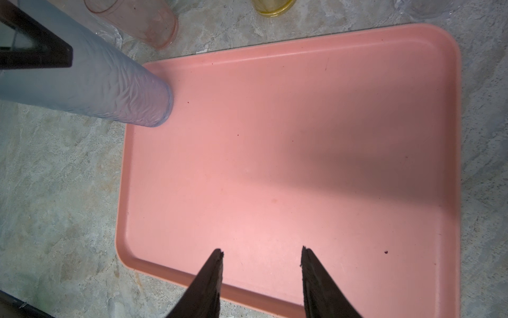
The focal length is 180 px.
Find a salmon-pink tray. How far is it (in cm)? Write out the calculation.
Location: (304, 147)
Opposite edges: (122, 169), (459, 171)
Span in pixels = √((459 - 122)² + (171 - 169)²) = 337 px
True span ≈ 38.2 cm
Depth = focal length × true span / span in pixels = 180 × 38.2 / 337 = 20.4 cm
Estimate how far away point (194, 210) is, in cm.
22.9
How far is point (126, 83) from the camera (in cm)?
18.4
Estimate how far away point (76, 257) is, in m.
0.293
